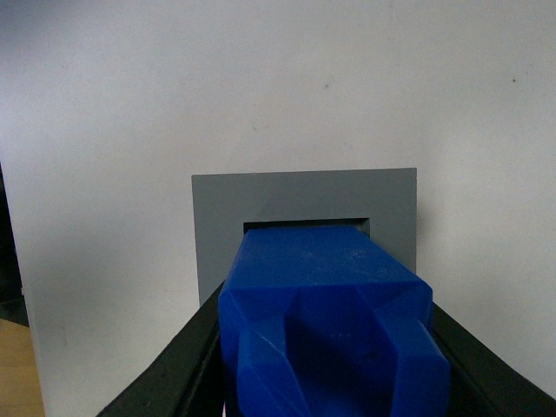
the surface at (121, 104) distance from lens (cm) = 21.2
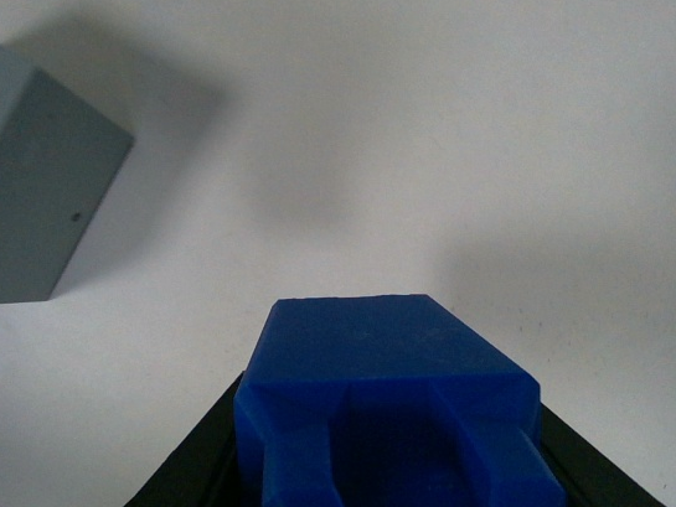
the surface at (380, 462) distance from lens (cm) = 7.1
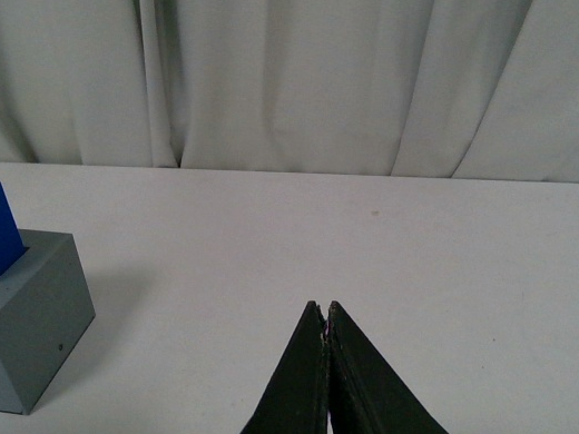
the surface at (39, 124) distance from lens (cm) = 56.4
